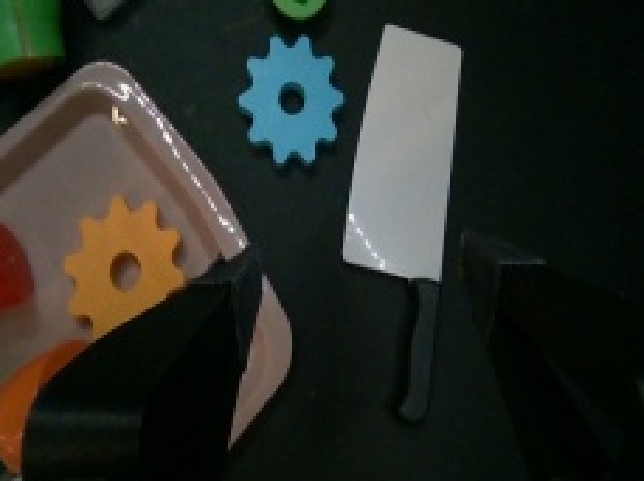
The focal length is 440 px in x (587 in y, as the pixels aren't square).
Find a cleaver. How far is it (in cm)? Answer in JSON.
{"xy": [400, 187], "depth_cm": 25.9}
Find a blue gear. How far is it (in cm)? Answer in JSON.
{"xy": [293, 97], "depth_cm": 26.1}
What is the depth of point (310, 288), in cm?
24.2
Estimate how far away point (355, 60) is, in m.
0.272
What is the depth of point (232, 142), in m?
0.252
